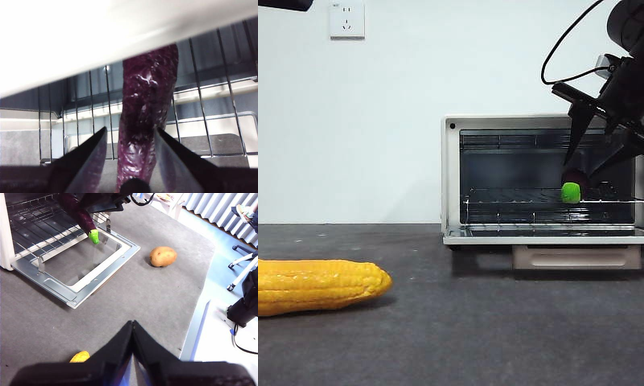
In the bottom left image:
**Question:** Depth-wise, which is further back, the potato at (163, 256) or the spot at (231, 235)?
**Answer:** The spot at (231, 235)

**Question:** Measured from the camera, is the spot at (230, 210) farther than the spot at (100, 350)? Yes or no?
**Answer:** Yes

**Question:** Estimate the real-world distance between the spot at (93, 311) and the potato at (163, 256).
**Answer:** About 275 millimetres

**Question:** Please tell me the depth of the spot at (93, 311) as seen from the camera.
**Answer:** About 406 millimetres

**Question:** Need depth of the spot at (182, 234) from the camera.
**Answer:** About 792 millimetres

**Question:** For this image, determine the depth of the spot at (125, 242).
**Answer:** About 535 millimetres

**Question:** What distance separates the spot at (94, 310) from the camera?
**Answer:** About 409 millimetres

